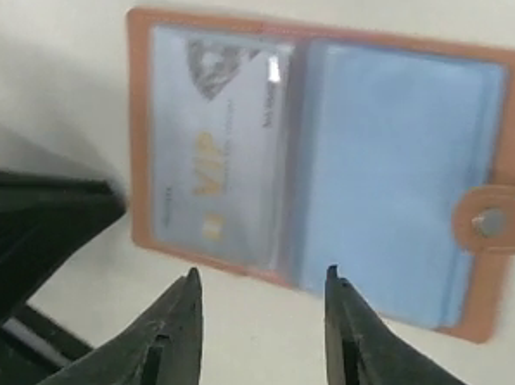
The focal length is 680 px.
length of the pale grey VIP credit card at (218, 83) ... 0.090 m.
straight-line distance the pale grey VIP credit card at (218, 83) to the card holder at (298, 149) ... 0.040 m.
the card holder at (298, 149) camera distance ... 0.251 m.
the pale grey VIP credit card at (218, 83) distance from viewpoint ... 0.258 m.
